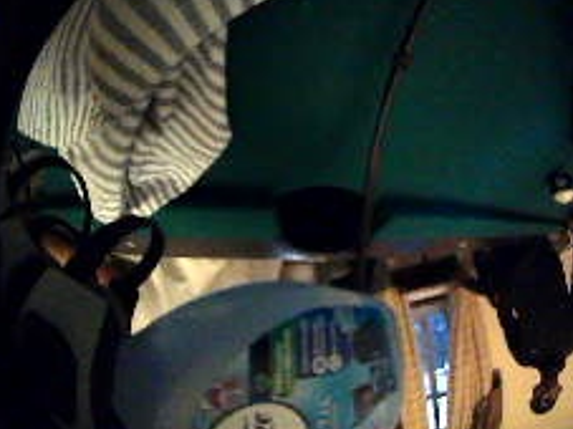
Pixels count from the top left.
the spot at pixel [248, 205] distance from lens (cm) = 19
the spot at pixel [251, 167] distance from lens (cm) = 19
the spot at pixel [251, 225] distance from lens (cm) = 21
